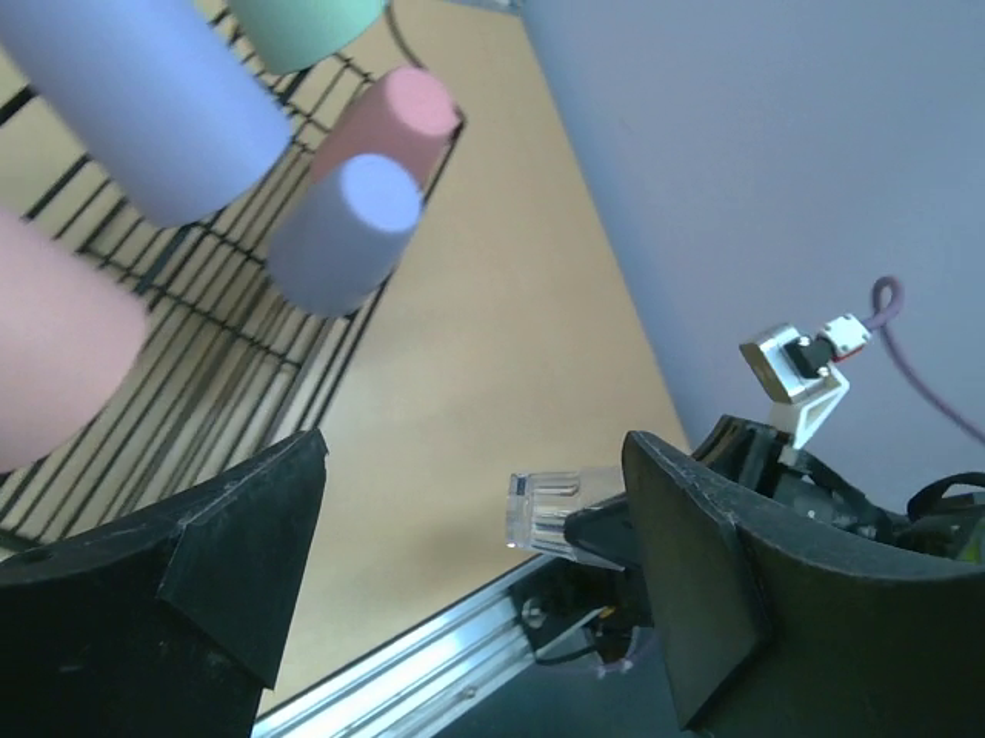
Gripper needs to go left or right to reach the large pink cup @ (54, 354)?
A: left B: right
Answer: A: left
